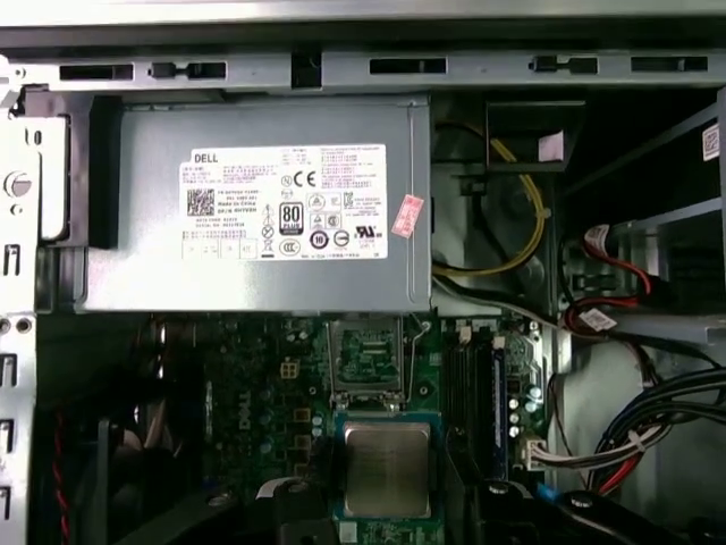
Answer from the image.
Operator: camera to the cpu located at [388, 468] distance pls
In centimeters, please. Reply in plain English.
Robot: From the lens, the cpu located at [388, 468] is about 15.3 cm away.
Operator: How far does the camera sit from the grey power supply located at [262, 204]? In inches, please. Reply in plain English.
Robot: The grey power supply located at [262, 204] has a depth from the camera of 6.6 in.
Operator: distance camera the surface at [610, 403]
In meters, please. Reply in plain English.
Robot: In this image, the depth of the surface at [610, 403] is roughly 0.314 m.
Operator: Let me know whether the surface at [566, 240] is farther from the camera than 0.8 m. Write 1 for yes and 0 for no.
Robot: 0
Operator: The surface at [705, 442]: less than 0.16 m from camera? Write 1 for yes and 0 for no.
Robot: 0
